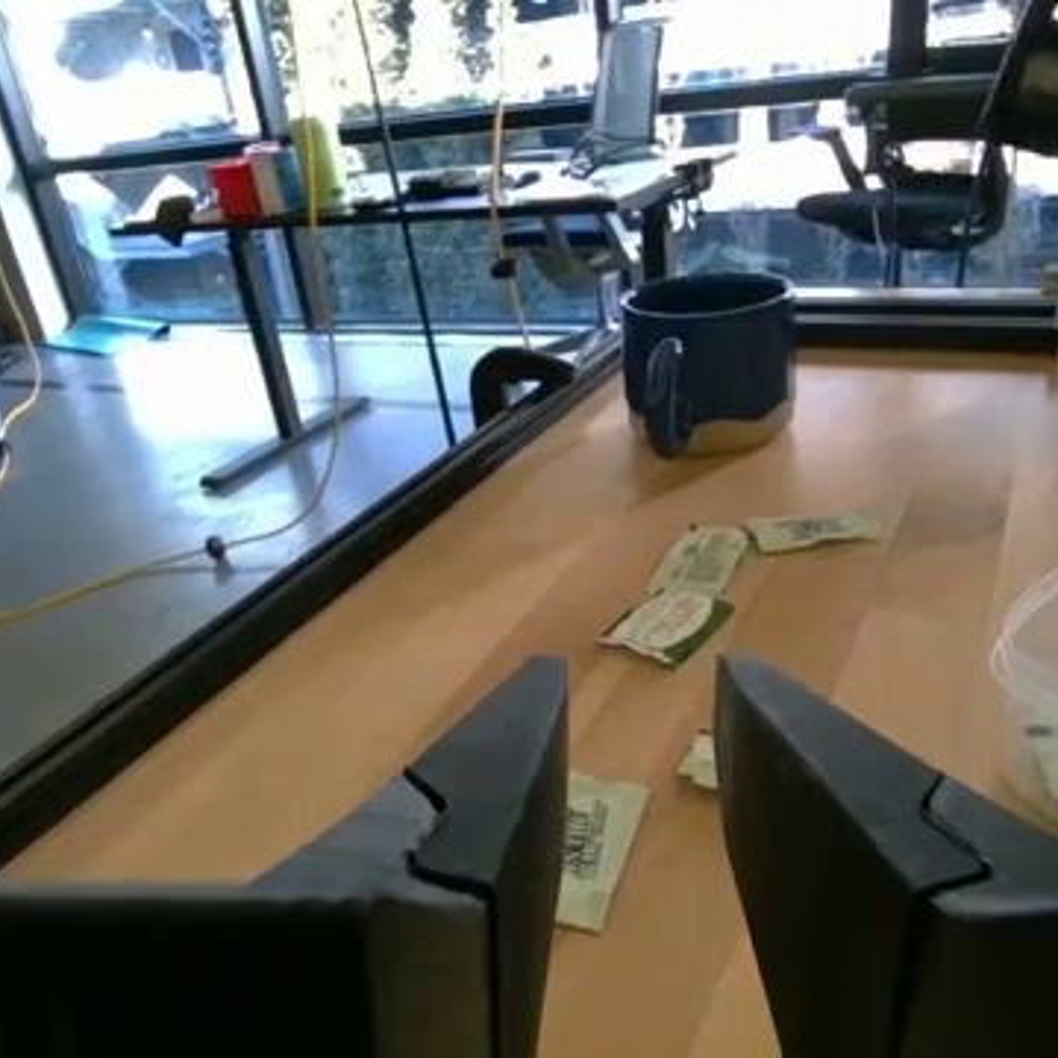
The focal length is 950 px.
Measured side to side, is the dark blue mug larger than 40 millimeters?
Options: No | Yes
Yes
From where this photo was taken, how far away is the dark blue mug?
Options: 1089 millimeters | 768 millimeters | 542 millimeters
542 millimeters
